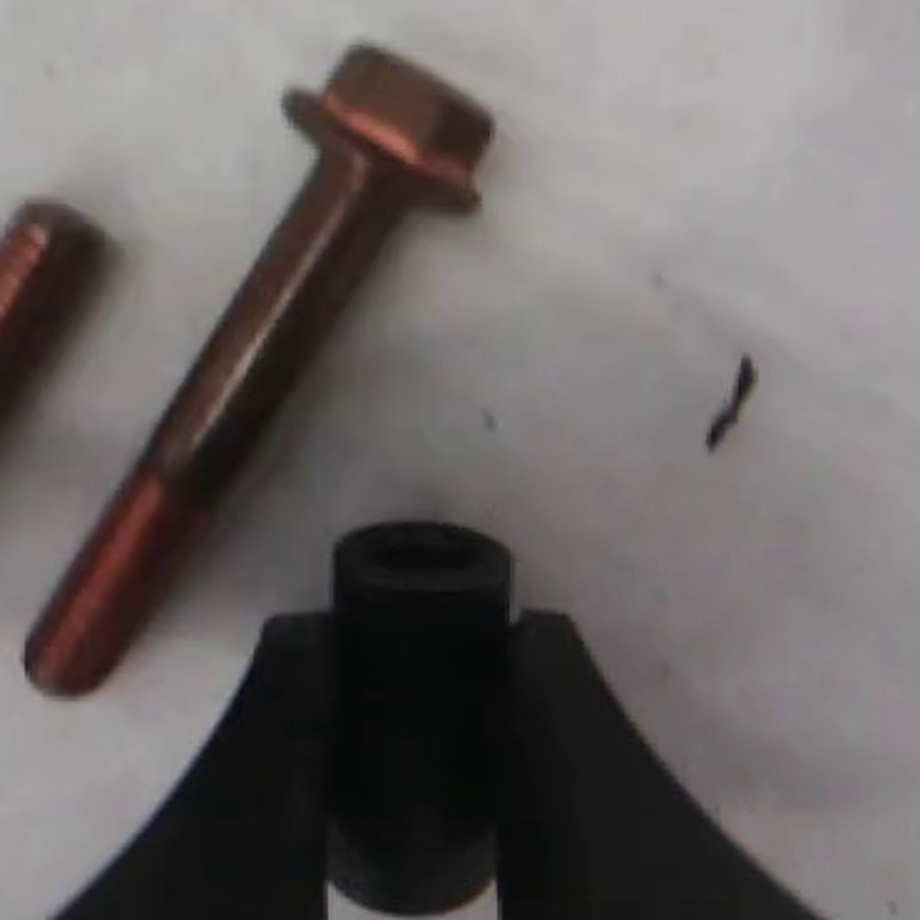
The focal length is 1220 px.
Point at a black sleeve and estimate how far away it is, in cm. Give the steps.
Location: (421, 714)
Edge pixels: (415, 916), (423, 521)
Size in pixels = sqrt((423 - 415)**2 + (916 - 521)**2) = 395 px
True size ~ 3.6 cm
Depth = focal length * true size / size in pixels = 1220 * 3.6 / 395 = 11.1 cm
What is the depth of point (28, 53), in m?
0.117
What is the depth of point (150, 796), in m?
0.138
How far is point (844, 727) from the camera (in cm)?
14.0
